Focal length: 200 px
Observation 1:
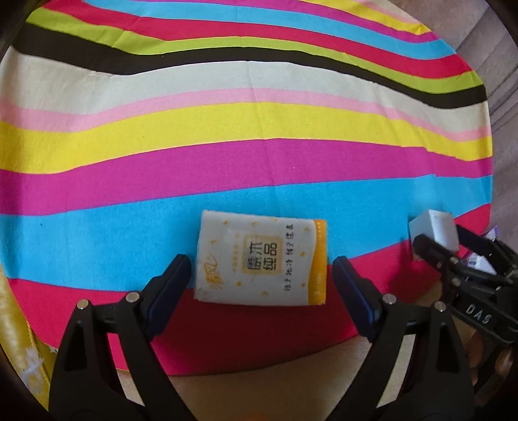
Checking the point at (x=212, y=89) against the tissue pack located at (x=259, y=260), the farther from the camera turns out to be the point at (x=212, y=89).
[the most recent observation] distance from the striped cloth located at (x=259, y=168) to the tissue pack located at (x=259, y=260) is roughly 7 centimeters
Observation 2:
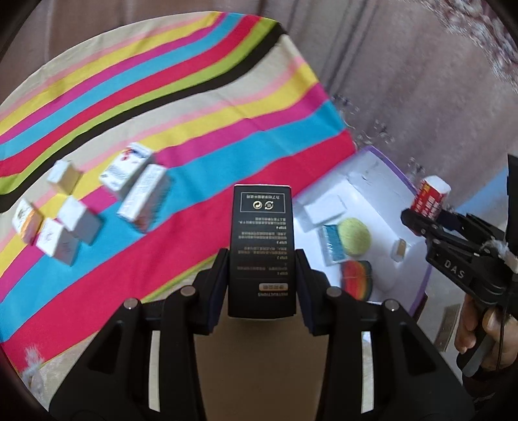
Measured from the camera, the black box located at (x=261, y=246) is 11 centimeters away.
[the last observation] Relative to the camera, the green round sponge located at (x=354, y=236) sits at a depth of 35 centimeters.
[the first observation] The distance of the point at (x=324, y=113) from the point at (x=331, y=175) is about 8 centimeters.
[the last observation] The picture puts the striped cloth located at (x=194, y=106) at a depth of 32 centimeters.
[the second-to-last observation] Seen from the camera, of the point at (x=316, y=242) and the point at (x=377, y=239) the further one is the point at (x=377, y=239).
